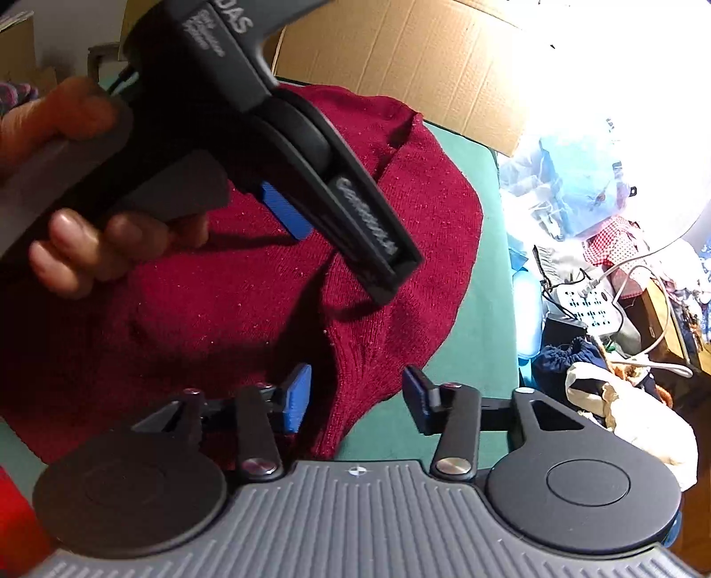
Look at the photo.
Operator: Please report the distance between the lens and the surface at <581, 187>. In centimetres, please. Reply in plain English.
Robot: The surface at <581, 187> appears at a camera distance of 50.8 centimetres.
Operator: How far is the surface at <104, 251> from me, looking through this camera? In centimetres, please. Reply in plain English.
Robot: The estimated depth of the surface at <104, 251> from the camera is 9.3 centimetres.
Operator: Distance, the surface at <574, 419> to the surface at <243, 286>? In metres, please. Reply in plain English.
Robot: Going straight from the surface at <574, 419> to the surface at <243, 286> covers 0.188 metres.
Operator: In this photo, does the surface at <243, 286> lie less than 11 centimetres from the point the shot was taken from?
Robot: No.
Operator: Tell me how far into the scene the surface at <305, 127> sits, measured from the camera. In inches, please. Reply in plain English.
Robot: The z-distance from the camera to the surface at <305, 127> is 3.4 inches.
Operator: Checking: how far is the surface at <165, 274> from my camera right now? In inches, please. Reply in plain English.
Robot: The depth of the surface at <165, 274> is 7.2 inches.
